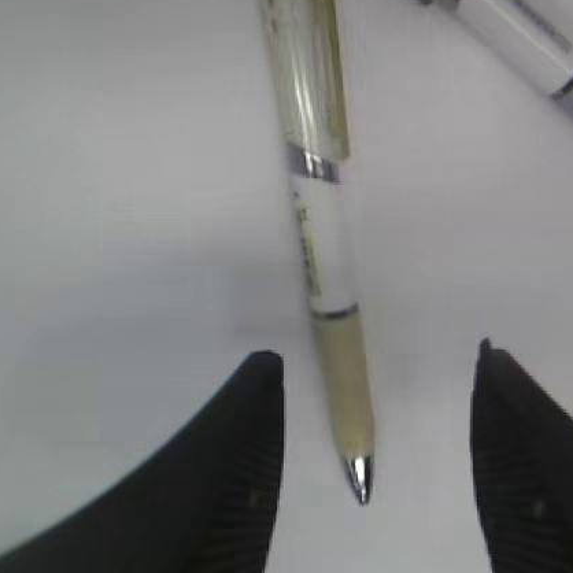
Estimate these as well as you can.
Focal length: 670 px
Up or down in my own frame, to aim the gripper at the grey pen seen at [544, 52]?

It's up.

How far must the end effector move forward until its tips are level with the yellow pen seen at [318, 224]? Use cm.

4.4 cm or so.

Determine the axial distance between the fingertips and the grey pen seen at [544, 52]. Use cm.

Estimated 5.6 cm.

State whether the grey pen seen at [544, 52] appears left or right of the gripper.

I'd say right.

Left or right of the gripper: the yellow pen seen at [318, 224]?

Left!

